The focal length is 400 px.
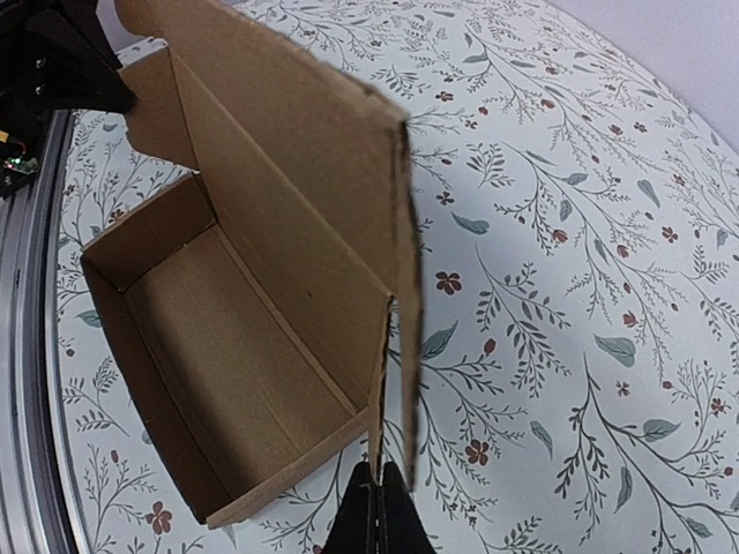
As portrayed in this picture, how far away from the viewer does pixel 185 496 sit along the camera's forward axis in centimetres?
14.5

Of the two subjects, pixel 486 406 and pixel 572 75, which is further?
pixel 572 75

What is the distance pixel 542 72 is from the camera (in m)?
0.369

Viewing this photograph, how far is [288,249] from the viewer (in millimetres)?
147

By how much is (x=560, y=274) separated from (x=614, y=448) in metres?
0.119

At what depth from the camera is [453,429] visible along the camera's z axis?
0.655ft

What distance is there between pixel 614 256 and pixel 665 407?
0.114 m

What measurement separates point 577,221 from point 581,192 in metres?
0.032

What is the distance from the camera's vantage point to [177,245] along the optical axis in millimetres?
252

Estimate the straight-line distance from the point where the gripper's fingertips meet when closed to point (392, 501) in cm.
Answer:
2.3

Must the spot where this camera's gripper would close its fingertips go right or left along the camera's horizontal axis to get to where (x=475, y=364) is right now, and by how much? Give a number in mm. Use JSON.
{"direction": "right", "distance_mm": 59}

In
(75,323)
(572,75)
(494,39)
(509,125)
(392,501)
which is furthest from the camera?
(494,39)

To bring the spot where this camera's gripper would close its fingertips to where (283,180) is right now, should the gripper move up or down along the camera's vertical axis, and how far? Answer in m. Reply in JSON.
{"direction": "up", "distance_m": 0.081}

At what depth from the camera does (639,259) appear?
24.8 centimetres

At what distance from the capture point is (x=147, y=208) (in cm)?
21.9

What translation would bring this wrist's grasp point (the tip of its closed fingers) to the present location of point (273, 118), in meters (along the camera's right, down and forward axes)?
(-0.027, -0.094, 0.003)

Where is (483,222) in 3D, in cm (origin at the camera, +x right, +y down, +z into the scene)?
(7.9, -3.6, 26.7)

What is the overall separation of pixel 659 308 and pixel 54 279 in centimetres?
47.0

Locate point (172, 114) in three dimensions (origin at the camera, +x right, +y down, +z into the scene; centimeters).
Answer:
(-11.2, -9.0, 19.1)

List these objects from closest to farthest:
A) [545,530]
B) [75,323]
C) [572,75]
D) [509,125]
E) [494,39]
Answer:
1. [545,530]
2. [75,323]
3. [509,125]
4. [572,75]
5. [494,39]

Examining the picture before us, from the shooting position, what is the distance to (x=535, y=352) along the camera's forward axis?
219 millimetres

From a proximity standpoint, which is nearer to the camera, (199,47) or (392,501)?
(392,501)

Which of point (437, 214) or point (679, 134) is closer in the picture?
point (437, 214)

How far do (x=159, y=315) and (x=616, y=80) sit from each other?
1.715 feet

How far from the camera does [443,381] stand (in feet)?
0.700

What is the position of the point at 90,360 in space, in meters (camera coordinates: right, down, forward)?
(-0.195, 0.060, 0.221)

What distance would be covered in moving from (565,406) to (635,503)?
0.260 feet
